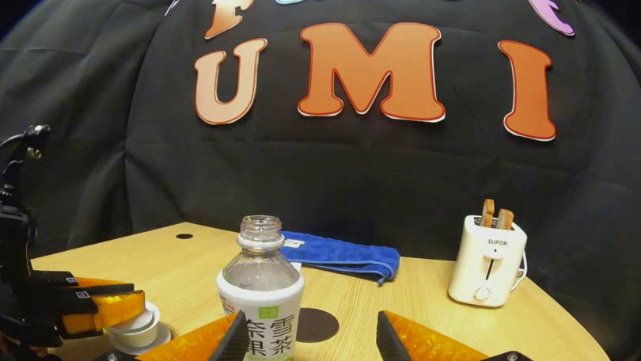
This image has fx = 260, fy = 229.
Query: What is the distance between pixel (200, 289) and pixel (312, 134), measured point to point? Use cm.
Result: I get 45.3cm.
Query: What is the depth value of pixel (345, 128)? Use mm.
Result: Looks like 576mm.
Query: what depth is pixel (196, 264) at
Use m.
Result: Pixel (196, 264) sits about 0.476m away.
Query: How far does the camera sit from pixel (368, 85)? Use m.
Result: Looks like 0.538m.
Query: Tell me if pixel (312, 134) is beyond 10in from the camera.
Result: Yes.
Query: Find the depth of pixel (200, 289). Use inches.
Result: It's 14.7in away.
